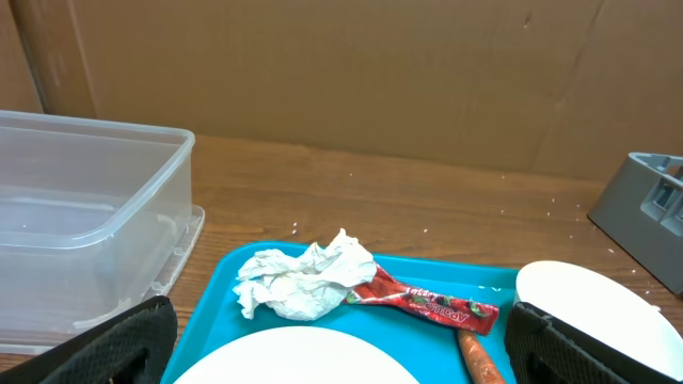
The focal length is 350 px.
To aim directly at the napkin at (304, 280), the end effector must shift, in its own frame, down.
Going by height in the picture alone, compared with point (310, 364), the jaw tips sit higher.
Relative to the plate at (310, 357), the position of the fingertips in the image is higher.
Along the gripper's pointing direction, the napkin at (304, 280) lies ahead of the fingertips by 15 cm.
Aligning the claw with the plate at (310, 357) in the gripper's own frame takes 2 cm to the left and 14 cm down.
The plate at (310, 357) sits 17 cm from the gripper's fingertips.
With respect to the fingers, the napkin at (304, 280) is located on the left.
